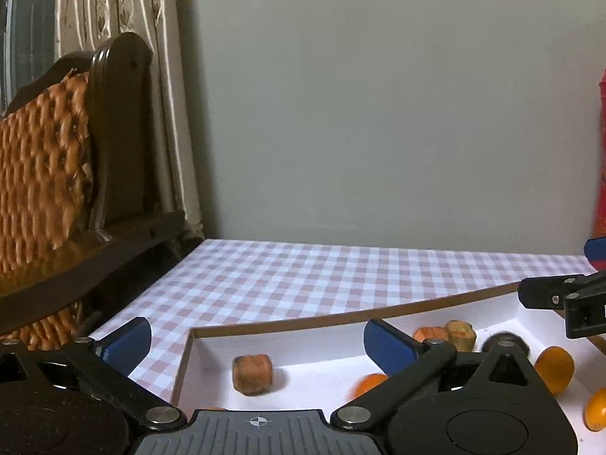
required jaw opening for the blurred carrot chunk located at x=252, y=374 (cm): 3
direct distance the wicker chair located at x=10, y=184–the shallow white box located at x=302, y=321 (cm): 67
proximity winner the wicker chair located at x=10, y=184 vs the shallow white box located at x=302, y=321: shallow white box
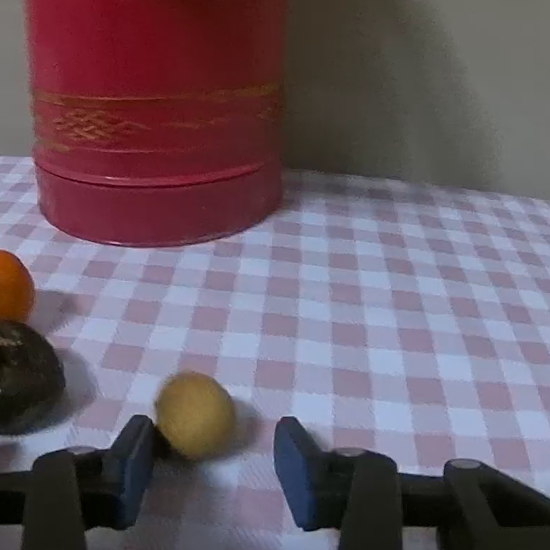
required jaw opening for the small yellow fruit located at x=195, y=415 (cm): 2
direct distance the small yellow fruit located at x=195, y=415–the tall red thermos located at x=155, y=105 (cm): 16
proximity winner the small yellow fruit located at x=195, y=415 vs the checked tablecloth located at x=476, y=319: small yellow fruit
